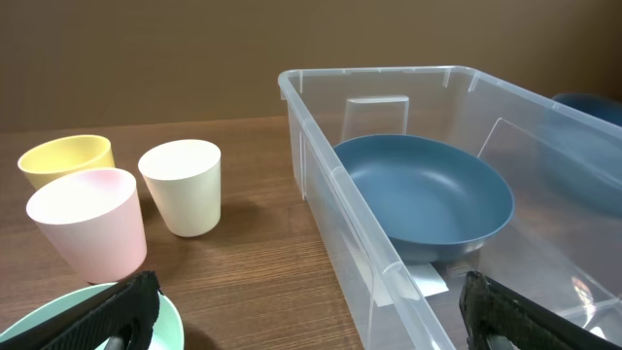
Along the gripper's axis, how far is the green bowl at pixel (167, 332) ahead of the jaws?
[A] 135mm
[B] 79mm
[B] 79mm
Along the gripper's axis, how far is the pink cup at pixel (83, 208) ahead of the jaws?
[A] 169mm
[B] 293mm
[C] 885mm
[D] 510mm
[A] 169mm
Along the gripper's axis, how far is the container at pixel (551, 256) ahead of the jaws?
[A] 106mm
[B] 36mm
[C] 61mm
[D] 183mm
[D] 183mm
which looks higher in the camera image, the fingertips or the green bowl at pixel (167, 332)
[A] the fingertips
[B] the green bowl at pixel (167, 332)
[A] the fingertips
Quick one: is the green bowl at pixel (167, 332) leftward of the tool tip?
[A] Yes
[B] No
[A] Yes
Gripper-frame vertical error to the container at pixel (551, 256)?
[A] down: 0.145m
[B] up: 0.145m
[A] down: 0.145m
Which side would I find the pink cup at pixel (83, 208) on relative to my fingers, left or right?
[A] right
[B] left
[B] left
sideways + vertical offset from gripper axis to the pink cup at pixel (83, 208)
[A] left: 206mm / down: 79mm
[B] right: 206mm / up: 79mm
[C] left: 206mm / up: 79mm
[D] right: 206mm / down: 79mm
[A] left: 206mm / down: 79mm
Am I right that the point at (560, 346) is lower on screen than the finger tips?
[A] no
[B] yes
[B] yes
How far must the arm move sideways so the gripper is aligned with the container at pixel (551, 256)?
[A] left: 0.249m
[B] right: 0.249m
[B] right: 0.249m
